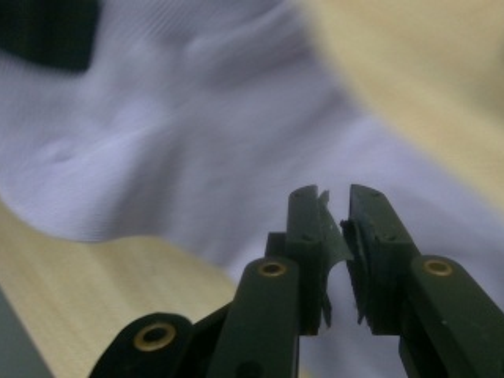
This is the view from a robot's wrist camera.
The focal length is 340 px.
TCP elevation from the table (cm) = 2.6
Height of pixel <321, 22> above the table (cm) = 0.0
